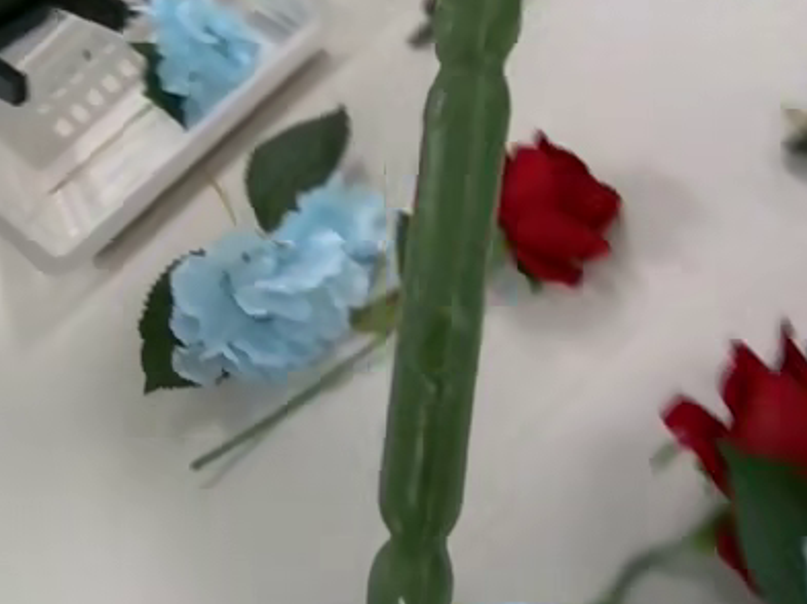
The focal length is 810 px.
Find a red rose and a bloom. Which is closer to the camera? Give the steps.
Red rose: pixel (549, 210), depth ≈ 42.8 cm
Bloom: pixel (251, 307), depth ≈ 52.1 cm
Comparison: 42.8 < 52.1
Closer: red rose
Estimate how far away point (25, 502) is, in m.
0.61
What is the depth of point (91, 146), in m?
0.91
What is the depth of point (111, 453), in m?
0.59
